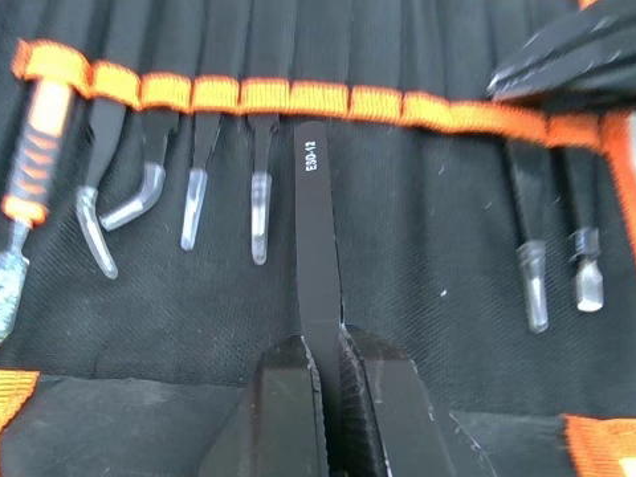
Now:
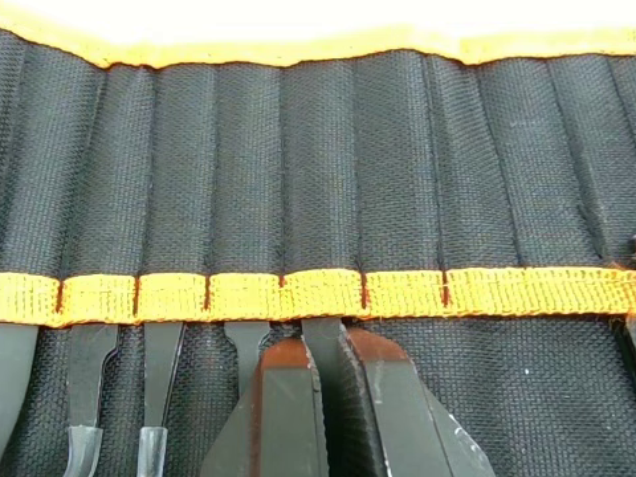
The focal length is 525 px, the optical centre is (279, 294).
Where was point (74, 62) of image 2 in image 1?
out of view
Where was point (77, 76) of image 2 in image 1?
out of view
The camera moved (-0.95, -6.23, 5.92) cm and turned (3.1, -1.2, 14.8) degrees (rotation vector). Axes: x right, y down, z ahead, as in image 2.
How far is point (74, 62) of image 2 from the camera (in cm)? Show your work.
Match in image 1: out of view, so can't triangulate
Depth ≈ 12.4 cm
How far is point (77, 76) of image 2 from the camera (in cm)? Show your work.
Match in image 1: out of view, so can't triangulate
Depth ≈ 12.4 cm
